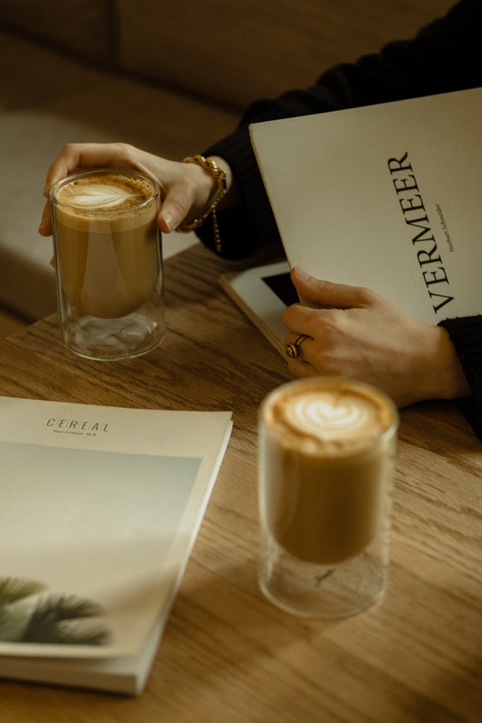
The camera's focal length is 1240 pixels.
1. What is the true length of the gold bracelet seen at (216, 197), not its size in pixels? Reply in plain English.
The physical length of the gold bracelet seen at (216, 197) comes to roughly 2.7 inches.
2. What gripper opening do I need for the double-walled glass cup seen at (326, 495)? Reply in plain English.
A gripper closing on the double-walled glass cup seen at (326, 495) needs an opening of about 2.6 inches.
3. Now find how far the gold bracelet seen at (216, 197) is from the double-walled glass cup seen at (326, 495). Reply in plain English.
Measured in 3D, the distance from the double-walled glass cup seen at (326, 495) to the gold bracelet seen at (216, 197) is 15.3 inches.
